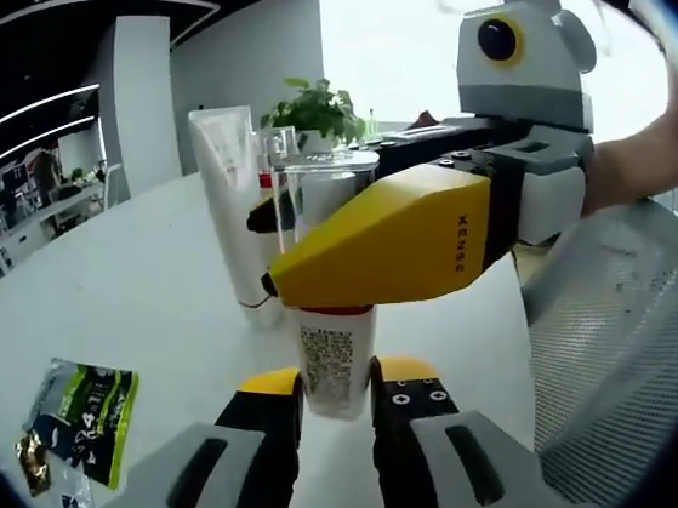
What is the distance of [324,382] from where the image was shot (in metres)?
0.090

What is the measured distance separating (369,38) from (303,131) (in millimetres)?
1807

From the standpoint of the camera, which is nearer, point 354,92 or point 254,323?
point 254,323

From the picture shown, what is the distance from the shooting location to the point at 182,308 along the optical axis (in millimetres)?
243

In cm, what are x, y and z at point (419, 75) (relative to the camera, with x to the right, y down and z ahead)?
(72.6, -154.3, 177.8)

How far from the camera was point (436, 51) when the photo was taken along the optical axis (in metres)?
1.602

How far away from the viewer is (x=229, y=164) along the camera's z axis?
15.4 cm

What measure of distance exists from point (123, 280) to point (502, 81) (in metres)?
0.469

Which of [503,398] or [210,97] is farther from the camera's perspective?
[210,97]

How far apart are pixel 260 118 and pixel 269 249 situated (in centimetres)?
279.4

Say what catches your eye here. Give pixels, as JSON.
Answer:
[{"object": "clear cap", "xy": [328, 190]}]

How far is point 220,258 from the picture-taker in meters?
0.335

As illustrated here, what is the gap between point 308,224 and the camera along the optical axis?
6.2 cm

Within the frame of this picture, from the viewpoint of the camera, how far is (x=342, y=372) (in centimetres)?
8.5

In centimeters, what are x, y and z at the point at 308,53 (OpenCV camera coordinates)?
(-27.4, -195.8, 195.3)

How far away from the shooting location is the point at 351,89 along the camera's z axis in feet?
6.678

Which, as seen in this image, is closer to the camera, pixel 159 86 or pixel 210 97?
pixel 159 86

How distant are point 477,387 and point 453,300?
106mm
